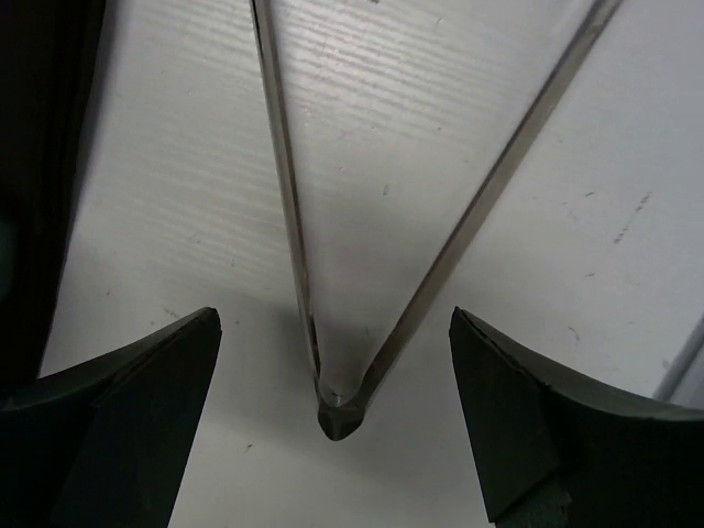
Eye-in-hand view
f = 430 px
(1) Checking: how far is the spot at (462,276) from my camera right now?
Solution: 19.5 centimeters
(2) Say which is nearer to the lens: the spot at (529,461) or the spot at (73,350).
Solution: the spot at (529,461)
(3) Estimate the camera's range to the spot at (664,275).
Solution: 19.4 centimeters
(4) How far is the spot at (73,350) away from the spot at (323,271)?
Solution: 12.9 centimeters
